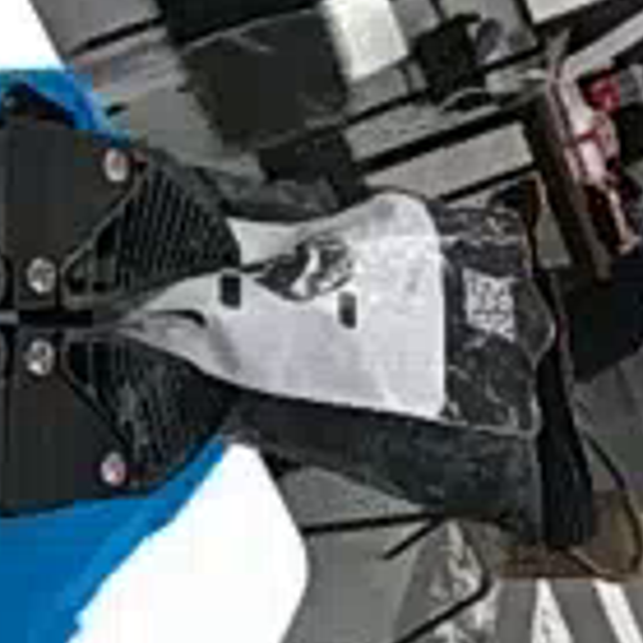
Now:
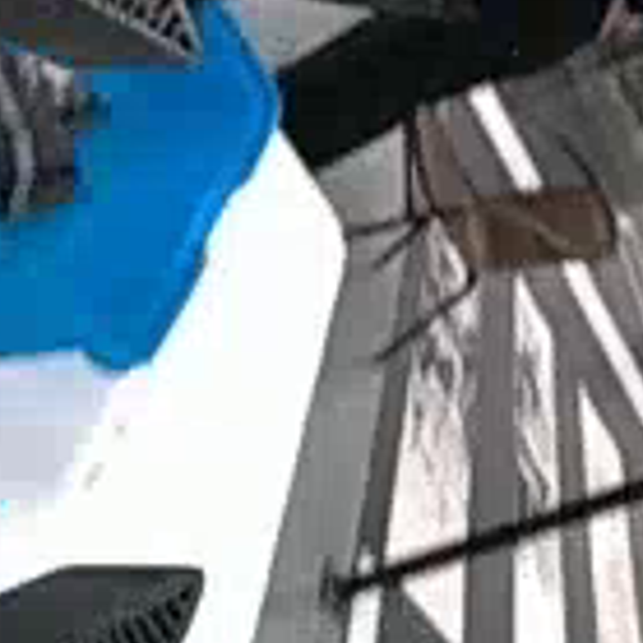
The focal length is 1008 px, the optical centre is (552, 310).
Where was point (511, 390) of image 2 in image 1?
out of view
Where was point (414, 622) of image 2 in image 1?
out of view
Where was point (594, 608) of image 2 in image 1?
out of view
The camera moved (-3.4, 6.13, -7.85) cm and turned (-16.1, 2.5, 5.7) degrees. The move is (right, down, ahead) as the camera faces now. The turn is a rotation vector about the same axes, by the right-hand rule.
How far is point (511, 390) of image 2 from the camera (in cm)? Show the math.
Match in image 1: out of view, so can't triangulate
Estimated depth ≈ 385.1 cm
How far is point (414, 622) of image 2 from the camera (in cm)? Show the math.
Match in image 1: out of view, so can't triangulate
Estimated depth ≈ 246.0 cm
